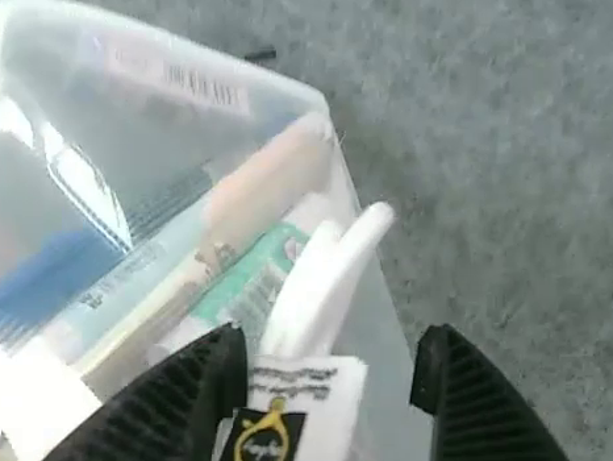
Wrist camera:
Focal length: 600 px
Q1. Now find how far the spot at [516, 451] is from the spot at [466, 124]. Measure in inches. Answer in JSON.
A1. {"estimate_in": 6.7}

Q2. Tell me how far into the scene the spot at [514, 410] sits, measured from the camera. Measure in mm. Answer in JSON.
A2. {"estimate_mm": 101}

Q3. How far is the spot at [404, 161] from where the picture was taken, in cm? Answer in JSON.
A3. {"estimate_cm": 24.4}

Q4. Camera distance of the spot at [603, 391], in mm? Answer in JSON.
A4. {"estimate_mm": 257}

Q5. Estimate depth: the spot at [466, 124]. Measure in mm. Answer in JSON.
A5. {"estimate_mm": 240}

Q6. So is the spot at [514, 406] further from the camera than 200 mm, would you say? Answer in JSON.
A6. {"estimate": false}

